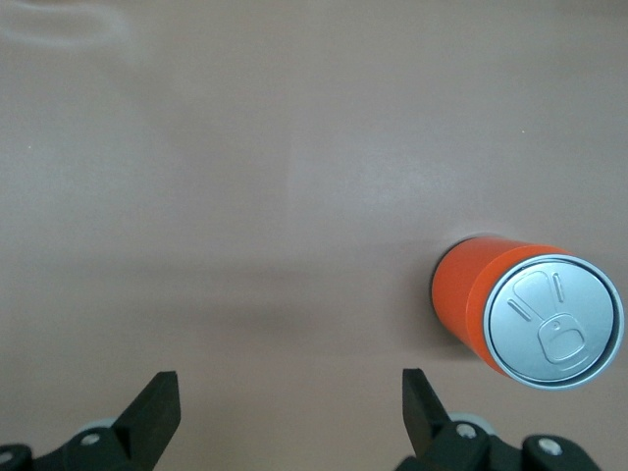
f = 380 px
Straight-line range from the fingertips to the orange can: 15.4in.
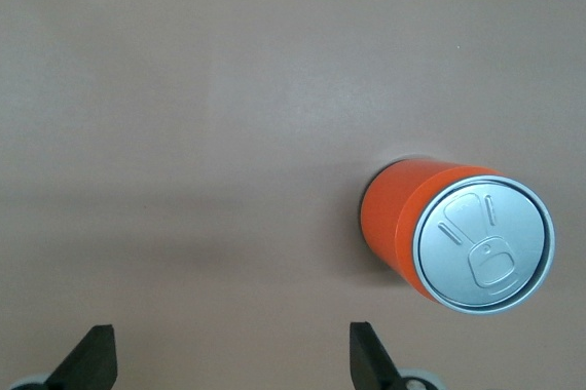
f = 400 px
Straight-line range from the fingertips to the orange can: 14.7in.
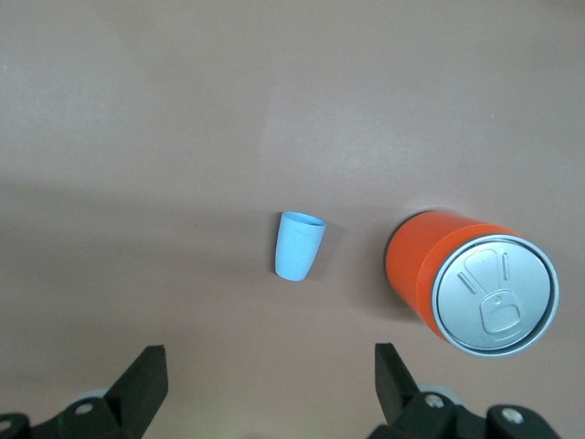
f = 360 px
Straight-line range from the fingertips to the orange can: 14.7in.
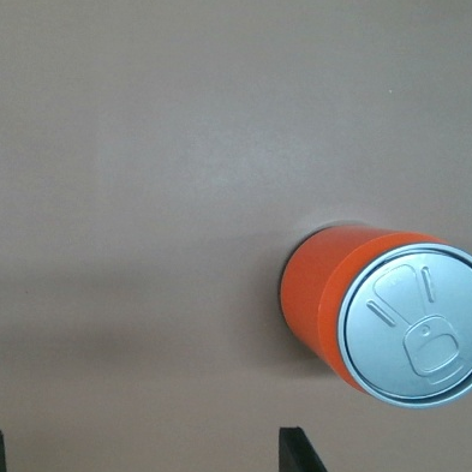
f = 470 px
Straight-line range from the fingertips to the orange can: 14.1in.
